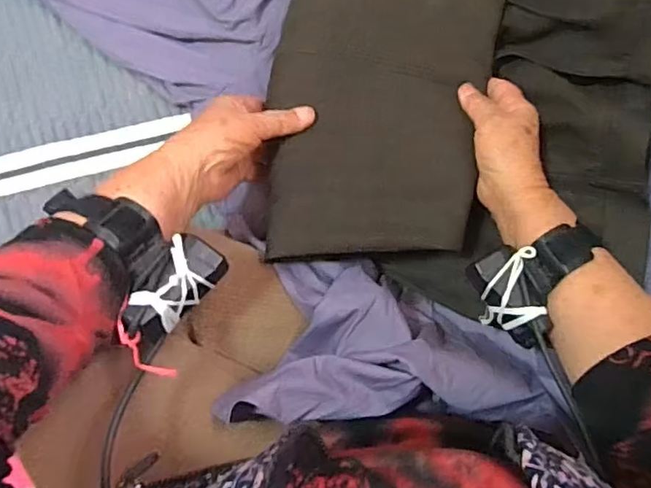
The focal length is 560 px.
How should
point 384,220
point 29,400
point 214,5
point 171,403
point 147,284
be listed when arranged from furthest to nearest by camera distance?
1. point 214,5
2. point 384,220
3. point 171,403
4. point 147,284
5. point 29,400

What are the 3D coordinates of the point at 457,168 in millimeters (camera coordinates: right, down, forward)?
(114, -65, 469)

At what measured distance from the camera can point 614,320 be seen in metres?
0.370

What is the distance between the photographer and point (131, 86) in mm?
569

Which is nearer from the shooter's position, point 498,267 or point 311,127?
point 498,267

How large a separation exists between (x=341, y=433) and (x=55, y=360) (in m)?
0.187

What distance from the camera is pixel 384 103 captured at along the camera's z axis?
489 mm

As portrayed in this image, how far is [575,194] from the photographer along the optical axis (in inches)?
18.97

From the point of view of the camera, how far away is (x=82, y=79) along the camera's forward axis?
0.573 metres

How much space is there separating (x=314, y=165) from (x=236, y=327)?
14.5cm

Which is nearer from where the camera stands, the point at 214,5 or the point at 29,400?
the point at 29,400

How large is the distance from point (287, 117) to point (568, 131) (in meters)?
0.244

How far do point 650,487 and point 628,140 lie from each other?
26.0cm

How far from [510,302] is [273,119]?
235mm

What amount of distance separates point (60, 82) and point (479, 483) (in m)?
0.531

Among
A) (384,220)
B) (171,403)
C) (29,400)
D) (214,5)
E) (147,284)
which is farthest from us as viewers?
(214,5)

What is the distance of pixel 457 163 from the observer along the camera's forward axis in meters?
0.470

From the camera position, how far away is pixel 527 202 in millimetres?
420

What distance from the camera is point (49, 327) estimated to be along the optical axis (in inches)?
13.30

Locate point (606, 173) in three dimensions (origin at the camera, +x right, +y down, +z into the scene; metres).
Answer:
(0.242, -0.061, 0.458)

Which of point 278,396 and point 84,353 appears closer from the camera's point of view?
point 84,353

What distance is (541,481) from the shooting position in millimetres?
218

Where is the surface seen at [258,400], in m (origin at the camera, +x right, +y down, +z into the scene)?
(-0.043, 0.104, 0.393)
